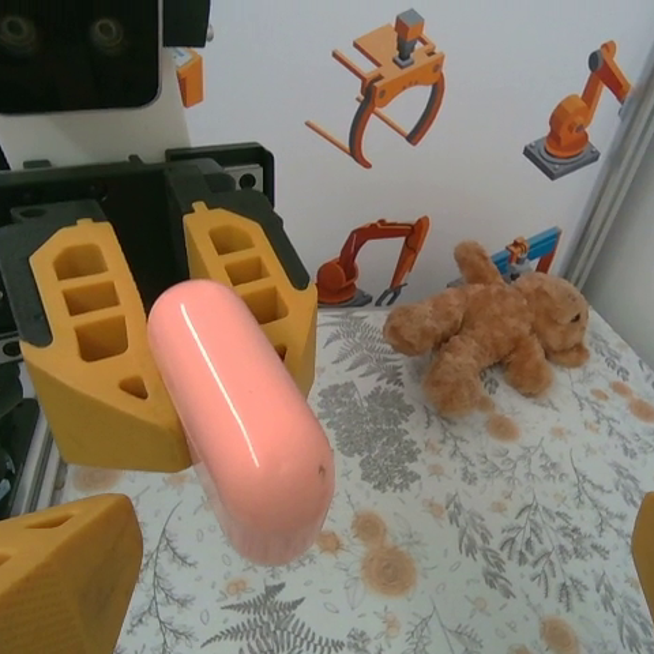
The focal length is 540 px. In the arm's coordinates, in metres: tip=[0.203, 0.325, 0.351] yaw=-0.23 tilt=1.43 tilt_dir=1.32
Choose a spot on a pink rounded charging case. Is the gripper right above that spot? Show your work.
Pink rounded charging case: at (260, 448)
Where the gripper would land: below the image
Gap right in the image ≈ -0.024 m
Gap up in the image ≈ 0.006 m
Image right, in the arm's axes = (cos(yaw), sin(yaw)) = (cos(-0.23), sin(-0.23)) = (0.974, -0.228)
Image up, in the arm's axes = (-sin(yaw), cos(yaw)) = (0.228, 0.974)
Move = gap right × image right + gap up × image up = -0.024 × (0.974, -0.228) + 0.006 × (0.228, 0.974) = (-0.022, 0.011) m
Target = tip + move = (0.203, 0.325) + (-0.022, 0.011) = (0.181, 0.336) m
Length of the move = √((-0.022)² + 0.011²) = 0.025 m
Lined up (within 0.02 m)? 0.025 ≥ 0.02, so no
